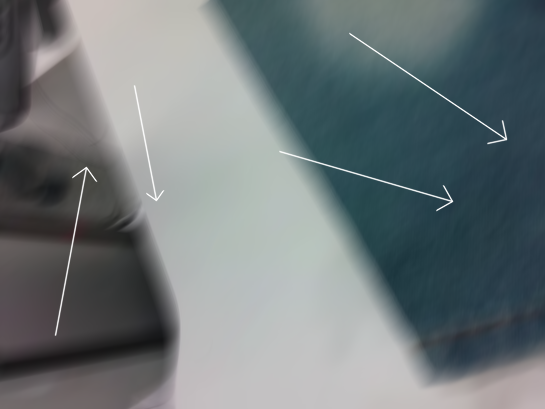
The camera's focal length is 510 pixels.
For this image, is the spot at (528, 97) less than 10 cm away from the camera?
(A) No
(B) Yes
(A)
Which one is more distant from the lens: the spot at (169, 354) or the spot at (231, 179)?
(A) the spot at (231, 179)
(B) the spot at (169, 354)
(B)
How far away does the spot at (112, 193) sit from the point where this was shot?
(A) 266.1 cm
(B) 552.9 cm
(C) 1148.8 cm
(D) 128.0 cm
(D)
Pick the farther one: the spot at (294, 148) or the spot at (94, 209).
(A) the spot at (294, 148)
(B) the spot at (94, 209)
(B)
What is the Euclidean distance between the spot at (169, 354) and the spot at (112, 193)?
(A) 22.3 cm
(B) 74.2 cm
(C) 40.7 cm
(B)
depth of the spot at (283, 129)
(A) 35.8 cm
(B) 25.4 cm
(B)
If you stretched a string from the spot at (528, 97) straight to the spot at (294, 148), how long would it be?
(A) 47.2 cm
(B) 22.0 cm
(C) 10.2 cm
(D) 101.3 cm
(C)
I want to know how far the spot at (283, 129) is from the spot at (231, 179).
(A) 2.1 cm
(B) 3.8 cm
(B)
